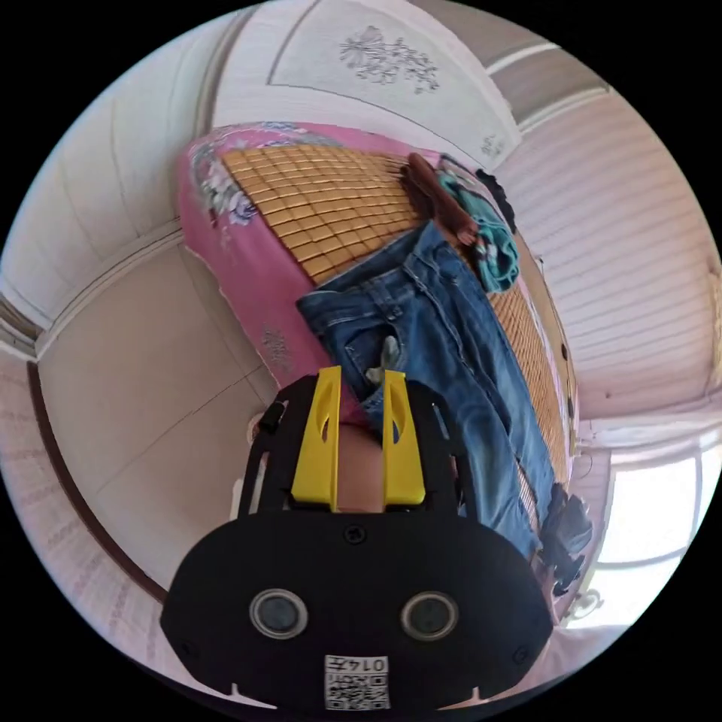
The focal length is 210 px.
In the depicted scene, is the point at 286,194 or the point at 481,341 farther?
the point at 481,341

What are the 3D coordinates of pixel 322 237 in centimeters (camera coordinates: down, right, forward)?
(-18.9, -6.0, 26.9)

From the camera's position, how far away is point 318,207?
0.909 ft

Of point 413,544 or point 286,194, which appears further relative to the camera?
point 286,194

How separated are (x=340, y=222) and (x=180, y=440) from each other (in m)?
0.74

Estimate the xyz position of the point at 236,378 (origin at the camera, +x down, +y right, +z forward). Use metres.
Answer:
(0.033, -0.420, 0.626)

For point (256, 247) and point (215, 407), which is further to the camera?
point (215, 407)

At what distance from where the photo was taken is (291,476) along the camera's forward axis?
0.07 m

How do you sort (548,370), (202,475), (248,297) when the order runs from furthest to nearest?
(548,370) → (202,475) → (248,297)

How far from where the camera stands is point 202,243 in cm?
36.2

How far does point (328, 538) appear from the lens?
0.04m

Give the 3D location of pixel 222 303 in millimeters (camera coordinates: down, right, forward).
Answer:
(-230, -500, 635)

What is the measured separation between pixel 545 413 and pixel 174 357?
1.40 meters

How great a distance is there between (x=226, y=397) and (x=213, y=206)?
0.55 m

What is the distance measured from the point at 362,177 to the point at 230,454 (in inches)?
32.88

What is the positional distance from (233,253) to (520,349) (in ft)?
2.58

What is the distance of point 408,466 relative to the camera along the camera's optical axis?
69 mm

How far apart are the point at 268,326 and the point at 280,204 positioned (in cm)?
19.7

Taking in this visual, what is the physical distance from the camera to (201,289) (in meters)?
0.60

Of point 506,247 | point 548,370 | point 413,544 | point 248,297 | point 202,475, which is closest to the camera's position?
point 413,544

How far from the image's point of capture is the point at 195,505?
463 mm

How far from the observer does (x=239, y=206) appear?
0.745ft

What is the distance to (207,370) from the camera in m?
0.58
